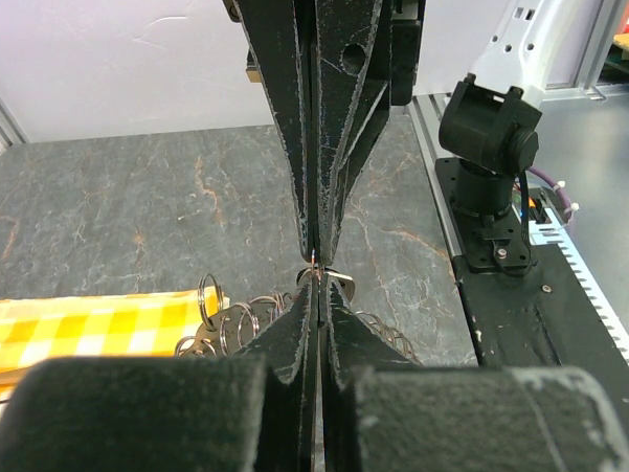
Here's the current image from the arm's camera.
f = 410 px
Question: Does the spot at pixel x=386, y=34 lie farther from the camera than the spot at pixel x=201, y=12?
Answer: No

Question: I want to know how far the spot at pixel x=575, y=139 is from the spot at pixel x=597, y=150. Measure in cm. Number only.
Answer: 3.4

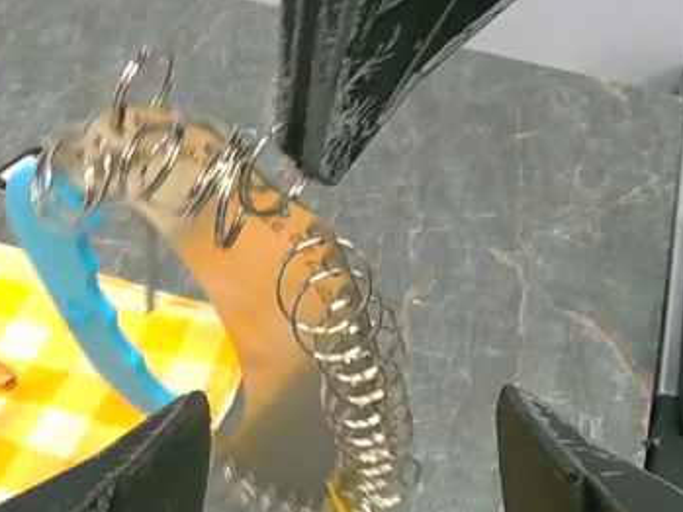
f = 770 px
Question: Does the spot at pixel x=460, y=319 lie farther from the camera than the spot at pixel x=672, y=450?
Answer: Yes

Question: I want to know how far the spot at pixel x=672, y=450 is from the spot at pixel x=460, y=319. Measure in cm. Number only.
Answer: 14.3

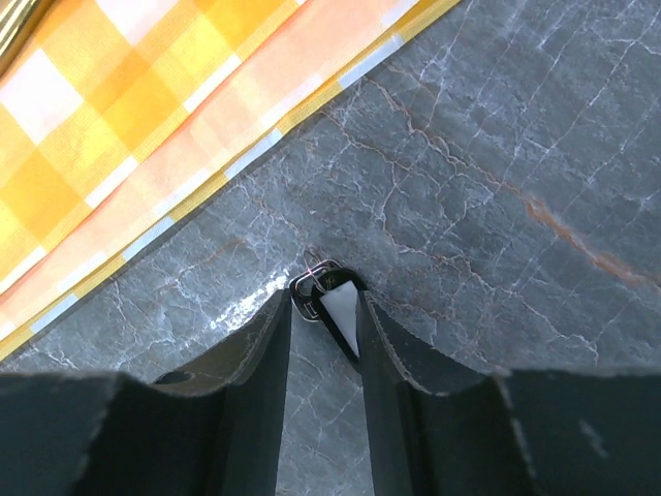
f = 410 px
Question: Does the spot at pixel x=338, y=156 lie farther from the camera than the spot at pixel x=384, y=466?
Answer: Yes

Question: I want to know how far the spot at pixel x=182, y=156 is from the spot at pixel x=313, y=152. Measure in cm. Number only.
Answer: 4.8

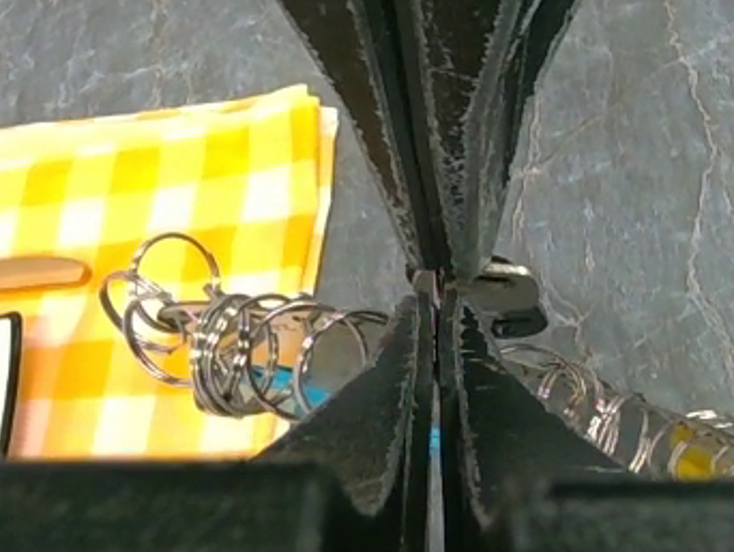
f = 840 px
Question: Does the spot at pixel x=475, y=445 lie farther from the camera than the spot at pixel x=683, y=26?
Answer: No

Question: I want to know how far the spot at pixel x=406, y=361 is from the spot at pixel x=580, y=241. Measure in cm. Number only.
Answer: 22.6

